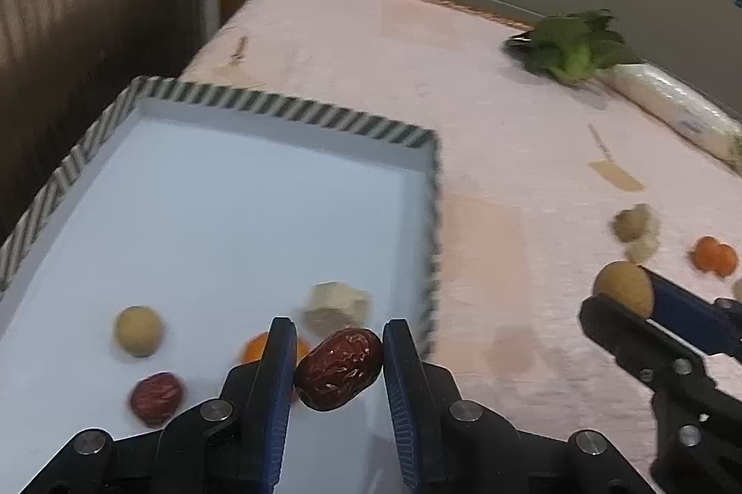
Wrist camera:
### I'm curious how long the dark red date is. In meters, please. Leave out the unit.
0.028

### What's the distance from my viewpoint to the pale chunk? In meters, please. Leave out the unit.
0.190

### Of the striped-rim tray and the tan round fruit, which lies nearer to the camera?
tan round fruit

